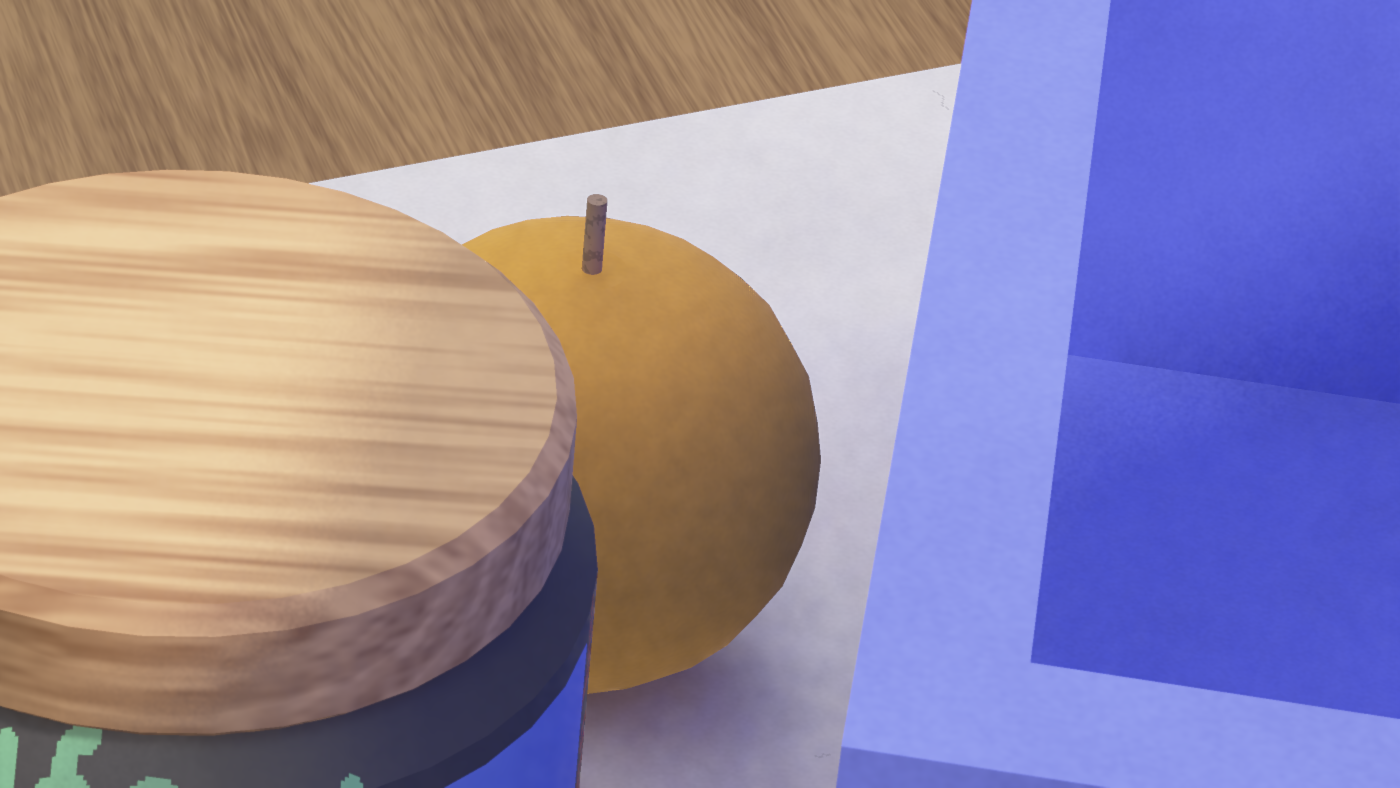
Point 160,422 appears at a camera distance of 378 mm.
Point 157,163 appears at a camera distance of 2320 mm.
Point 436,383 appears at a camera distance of 387 mm.
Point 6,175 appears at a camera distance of 2298 mm.
